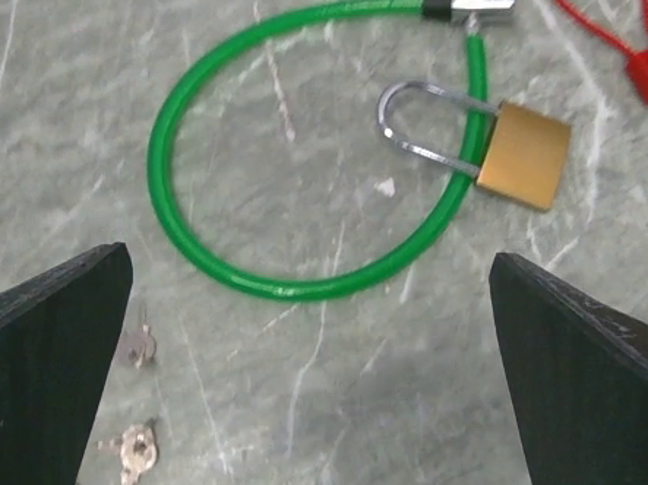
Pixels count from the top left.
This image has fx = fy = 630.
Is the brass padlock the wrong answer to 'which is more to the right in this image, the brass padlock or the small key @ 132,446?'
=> no
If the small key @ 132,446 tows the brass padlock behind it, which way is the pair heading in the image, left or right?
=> left
